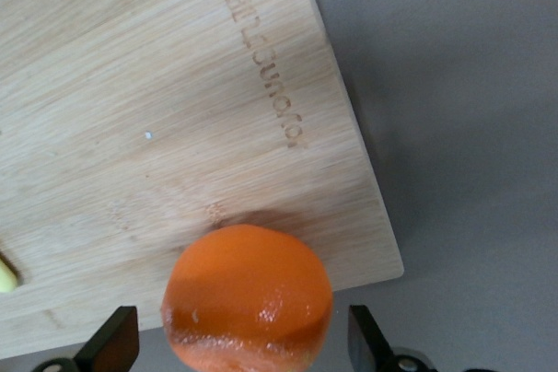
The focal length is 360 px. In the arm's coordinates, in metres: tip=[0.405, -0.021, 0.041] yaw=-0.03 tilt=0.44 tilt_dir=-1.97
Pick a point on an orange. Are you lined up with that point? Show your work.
Orange: pixel (247, 304)
Going straight down, the gripper lands at: (243, 312)
Error right in the picture ≈ 0.006 m
Error up in the picture ≈ 0.025 m
Picture right, in the arm's axes = (cos(yaw), sin(yaw)) = (cos(-0.03), sin(-0.03)) = (1.000, -0.030)
Picture up, in the arm's axes = (-sin(yaw), cos(yaw)) = (0.030, 1.000)
Move = error right · picture right + error up · picture up = 0.006 · (1.000, -0.030) + 0.025 · (0.030, 1.000) = (0.007, 0.025) m
Target = tip + move = (0.405, -0.021) + (0.007, 0.025) = (0.412, 0.004) m
Length of the move = √(0.007² + 0.025²) = 0.026 m
Lined up (within 0.02 m)? 0.026 ≥ 0.02, so no
